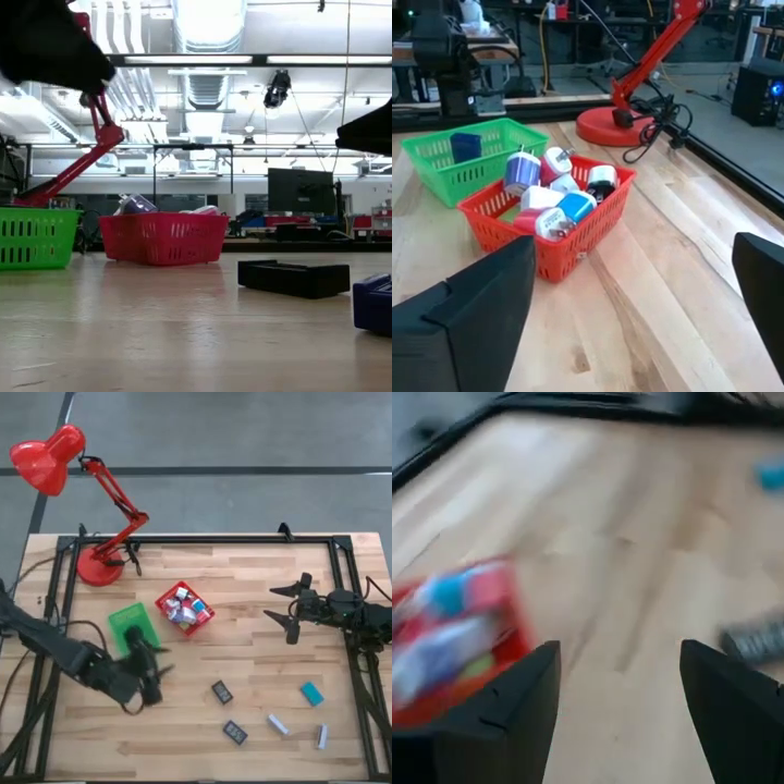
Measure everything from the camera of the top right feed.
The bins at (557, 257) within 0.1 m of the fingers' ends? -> no
